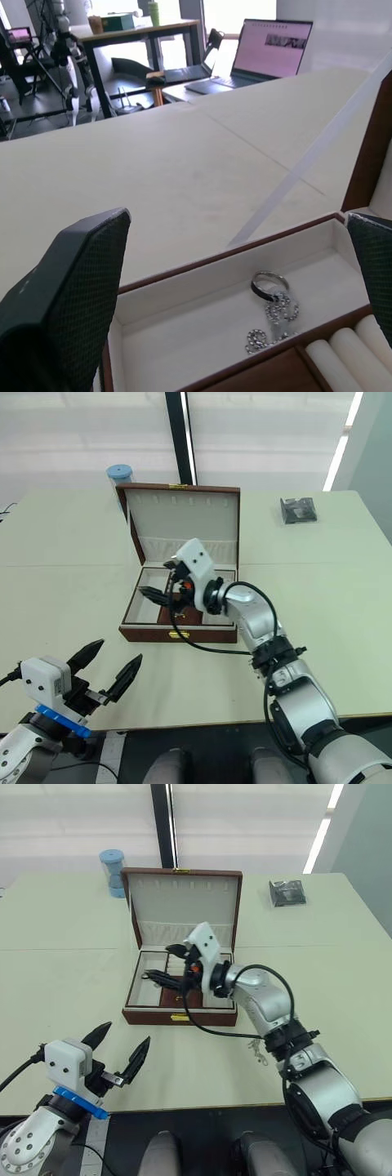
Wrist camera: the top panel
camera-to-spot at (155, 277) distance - 18.5 centimeters
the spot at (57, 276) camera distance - 6.3 centimeters
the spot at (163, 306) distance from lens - 18.9 centimeters
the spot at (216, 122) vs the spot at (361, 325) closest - The spot at (361, 325)
